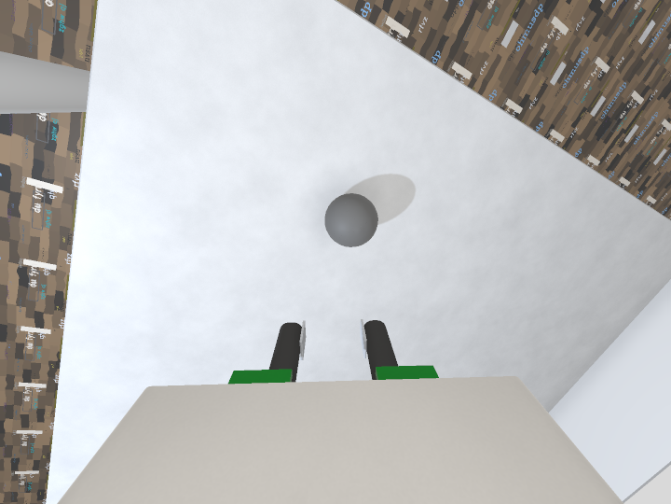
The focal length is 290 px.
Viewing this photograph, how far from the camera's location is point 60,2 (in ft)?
2.383

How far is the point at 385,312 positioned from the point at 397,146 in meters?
0.265

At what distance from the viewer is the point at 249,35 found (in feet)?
0.930

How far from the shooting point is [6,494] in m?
1.373

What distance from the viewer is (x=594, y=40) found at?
1.106 m

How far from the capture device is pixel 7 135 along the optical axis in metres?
0.813

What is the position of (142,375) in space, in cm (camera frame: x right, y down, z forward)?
(-28.5, 18.2, 42.4)

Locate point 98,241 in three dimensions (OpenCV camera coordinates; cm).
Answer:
(-27.2, -1.2, 33.1)

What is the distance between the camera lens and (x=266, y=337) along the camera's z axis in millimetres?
449

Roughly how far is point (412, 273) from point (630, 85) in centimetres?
155.8

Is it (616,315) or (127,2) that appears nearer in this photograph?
(127,2)

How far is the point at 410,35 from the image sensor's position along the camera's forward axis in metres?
0.947

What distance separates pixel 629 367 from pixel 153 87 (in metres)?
1.052

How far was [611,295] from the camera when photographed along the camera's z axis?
62.8cm

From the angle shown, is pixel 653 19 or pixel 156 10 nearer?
pixel 156 10

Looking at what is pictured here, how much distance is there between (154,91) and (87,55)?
2.604ft

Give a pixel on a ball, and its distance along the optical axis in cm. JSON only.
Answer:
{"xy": [351, 219], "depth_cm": 32.7}
